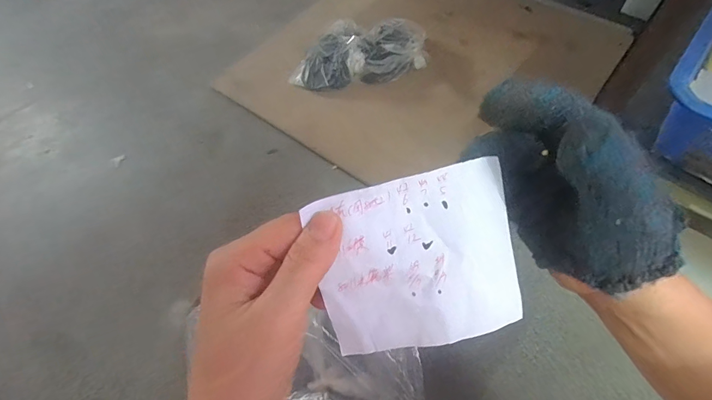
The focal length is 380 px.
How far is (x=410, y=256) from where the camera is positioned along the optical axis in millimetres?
193

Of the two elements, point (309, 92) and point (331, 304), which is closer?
point (331, 304)

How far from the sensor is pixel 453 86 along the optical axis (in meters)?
0.903

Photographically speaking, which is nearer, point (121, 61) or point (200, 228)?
point (200, 228)

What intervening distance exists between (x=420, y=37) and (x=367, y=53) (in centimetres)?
13.5

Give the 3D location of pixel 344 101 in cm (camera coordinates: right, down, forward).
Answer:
(-2.7, -23.1, 88.2)

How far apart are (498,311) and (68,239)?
0.875m

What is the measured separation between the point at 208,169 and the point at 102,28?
55.9 cm

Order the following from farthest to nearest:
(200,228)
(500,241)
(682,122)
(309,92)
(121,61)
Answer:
(121,61) → (309,92) → (200,228) → (682,122) → (500,241)

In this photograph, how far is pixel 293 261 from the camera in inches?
6.58

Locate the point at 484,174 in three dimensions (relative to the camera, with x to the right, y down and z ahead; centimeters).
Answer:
(6.5, -1.3, 19.1)

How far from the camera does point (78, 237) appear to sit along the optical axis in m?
0.773

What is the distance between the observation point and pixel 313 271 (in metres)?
0.168

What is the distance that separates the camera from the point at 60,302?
2.332 ft

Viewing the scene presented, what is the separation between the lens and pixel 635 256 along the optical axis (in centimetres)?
16.9

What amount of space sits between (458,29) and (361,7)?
0.286 m

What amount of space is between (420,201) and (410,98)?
749mm

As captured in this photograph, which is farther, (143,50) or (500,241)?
(143,50)

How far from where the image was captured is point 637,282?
0.176 m

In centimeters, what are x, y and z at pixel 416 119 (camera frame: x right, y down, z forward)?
(14.2, -18.9, 87.8)

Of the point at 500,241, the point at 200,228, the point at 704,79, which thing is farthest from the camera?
the point at 200,228

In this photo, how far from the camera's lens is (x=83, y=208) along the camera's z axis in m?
0.808

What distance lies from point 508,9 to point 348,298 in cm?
111.0
